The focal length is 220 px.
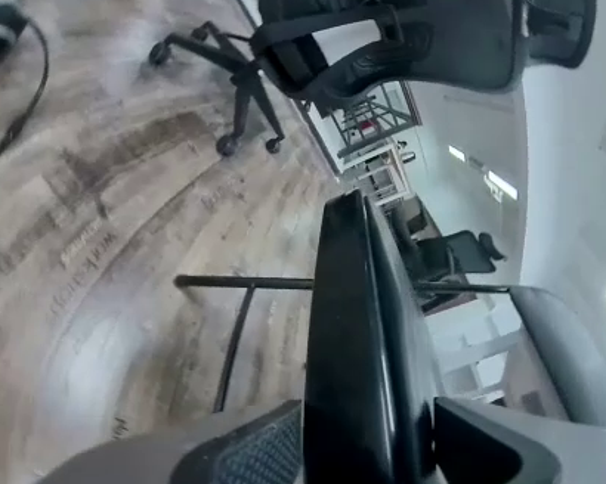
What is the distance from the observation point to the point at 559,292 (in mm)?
2597

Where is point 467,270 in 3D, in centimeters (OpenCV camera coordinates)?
(122.0, 17.4, 136.8)

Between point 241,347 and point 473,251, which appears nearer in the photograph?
point 241,347

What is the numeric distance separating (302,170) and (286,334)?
1.113 metres

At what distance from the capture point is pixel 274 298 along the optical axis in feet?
2.310

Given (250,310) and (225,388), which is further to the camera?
(250,310)

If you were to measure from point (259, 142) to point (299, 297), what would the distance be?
74.8cm

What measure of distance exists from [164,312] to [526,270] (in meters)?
4.773

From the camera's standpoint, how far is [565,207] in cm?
190.7

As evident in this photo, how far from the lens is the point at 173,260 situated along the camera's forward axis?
48.1 centimetres

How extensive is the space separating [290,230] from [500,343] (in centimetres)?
96.8

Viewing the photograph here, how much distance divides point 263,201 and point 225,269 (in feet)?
1.272

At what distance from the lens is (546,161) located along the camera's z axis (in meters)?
1.741

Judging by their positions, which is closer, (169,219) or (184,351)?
(184,351)

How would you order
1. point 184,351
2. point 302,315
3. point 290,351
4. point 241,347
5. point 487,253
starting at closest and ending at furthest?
point 184,351, point 241,347, point 290,351, point 302,315, point 487,253

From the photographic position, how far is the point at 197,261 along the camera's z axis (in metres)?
0.532

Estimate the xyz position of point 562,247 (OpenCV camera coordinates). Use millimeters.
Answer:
(4311, -196, 2228)

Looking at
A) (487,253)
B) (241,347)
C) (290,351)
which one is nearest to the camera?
(241,347)

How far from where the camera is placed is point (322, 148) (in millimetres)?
2230

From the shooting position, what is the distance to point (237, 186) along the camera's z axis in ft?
2.611

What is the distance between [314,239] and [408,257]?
26.31 inches

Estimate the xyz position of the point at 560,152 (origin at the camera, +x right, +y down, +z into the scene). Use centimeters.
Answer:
(298.7, -137.8, 159.9)

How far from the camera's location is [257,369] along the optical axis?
1.688 feet
